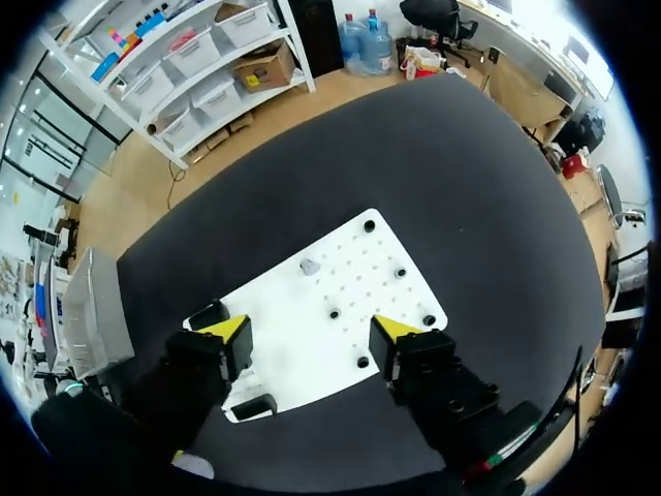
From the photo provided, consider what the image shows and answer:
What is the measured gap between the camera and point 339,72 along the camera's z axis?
1.362 metres

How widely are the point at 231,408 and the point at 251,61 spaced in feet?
5.065

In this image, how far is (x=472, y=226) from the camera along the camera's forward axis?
0.216 metres

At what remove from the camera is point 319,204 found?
0.861 ft

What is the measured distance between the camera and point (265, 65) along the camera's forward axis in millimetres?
998

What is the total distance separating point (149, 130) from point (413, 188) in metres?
1.517

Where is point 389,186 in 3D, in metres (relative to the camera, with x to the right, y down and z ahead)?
(0.088, -0.066, 0.251)

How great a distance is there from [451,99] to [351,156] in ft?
0.778

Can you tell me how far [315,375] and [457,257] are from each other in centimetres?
20.4

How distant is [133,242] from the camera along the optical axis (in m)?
1.369

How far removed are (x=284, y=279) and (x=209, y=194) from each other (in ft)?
0.615

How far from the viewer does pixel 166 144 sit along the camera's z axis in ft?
3.873

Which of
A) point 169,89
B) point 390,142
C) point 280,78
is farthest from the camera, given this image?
point 280,78

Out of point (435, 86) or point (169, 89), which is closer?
point (435, 86)

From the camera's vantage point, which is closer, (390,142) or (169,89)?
(390,142)

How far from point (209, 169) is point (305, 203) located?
4.555 feet

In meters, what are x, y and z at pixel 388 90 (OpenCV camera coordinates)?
(0.123, -0.261, 0.298)

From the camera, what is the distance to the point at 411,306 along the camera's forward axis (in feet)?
0.669

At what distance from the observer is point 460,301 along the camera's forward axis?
0.650 ft

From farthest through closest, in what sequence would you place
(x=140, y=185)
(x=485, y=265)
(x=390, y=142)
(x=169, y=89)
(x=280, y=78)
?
1. (x=140, y=185)
2. (x=280, y=78)
3. (x=169, y=89)
4. (x=390, y=142)
5. (x=485, y=265)

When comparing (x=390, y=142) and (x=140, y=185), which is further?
(x=140, y=185)

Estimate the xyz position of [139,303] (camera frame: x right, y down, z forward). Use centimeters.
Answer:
(-32.2, 11.3, 28.7)

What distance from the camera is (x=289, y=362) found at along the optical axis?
0.698ft
